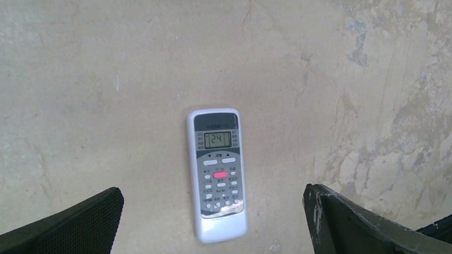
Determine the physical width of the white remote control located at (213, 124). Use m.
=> Somewhere near 0.053m.
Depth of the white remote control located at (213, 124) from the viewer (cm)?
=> Roughly 30.1cm.
